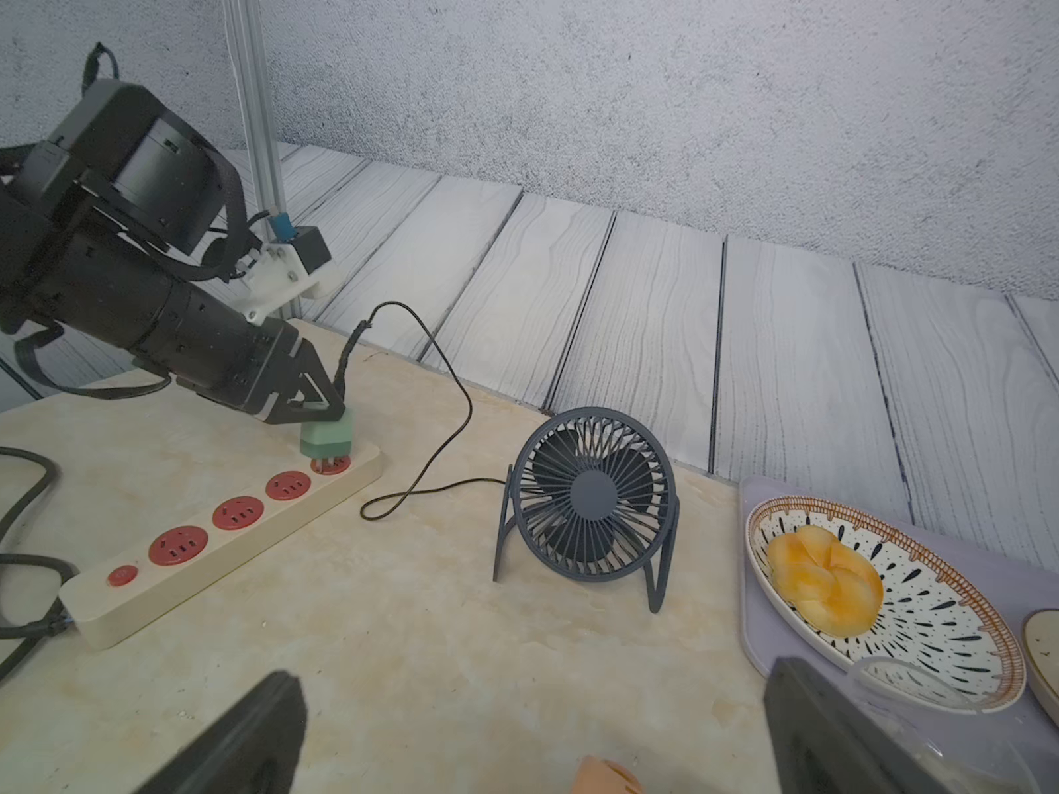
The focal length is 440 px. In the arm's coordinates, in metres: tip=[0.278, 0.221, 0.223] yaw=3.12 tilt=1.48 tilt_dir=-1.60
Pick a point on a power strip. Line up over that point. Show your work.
Power strip: pixel (215, 542)
Spot straight below the gripper: below the picture
Offset right in the picture ≈ -0.215 m
Offset up in the picture ≈ 0.190 m
Picture right, in the arm's axes = (cos(yaw), sin(yaw)) = (cos(3.12), sin(3.12)) = (-1.000, 0.022)
Picture up, in the arm's axes = (-sin(yaw), cos(yaw)) = (-0.022, -1.000)
Move = offset right × picture right + offset up × picture up = -0.215 × (-1.000, 0.022) + 0.190 × (-0.022, -1.000) = (0.211, -0.195) m
Goal = tip + move = (0.278, 0.221) + (0.211, -0.195) = (0.489, 0.026) m
Length of the move = √(0.211² + (-0.195)²) = 0.287 m
Lined up already (within 0.02 m)? 0.287 ≥ 0.02, so no
